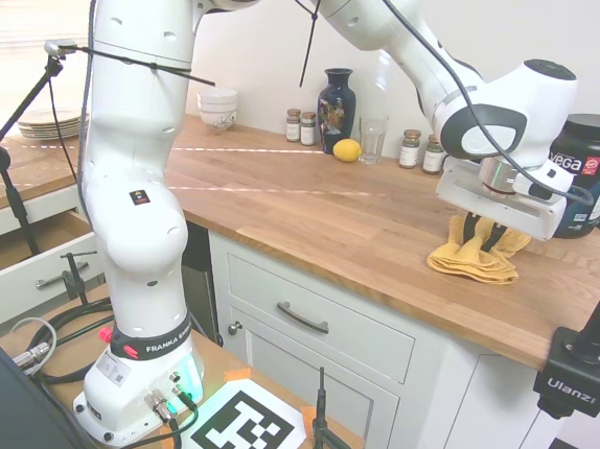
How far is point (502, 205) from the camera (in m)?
0.679
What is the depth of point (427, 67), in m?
0.630
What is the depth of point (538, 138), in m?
0.575
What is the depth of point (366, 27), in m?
0.489
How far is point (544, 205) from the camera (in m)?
0.623
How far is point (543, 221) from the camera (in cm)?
64.5
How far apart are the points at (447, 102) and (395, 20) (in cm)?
16.1
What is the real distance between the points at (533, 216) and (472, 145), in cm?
17.9
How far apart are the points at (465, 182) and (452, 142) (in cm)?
15.0
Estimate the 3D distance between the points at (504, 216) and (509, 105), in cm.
20.4
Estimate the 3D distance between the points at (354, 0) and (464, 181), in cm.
37.9
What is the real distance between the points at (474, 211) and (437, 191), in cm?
7.2
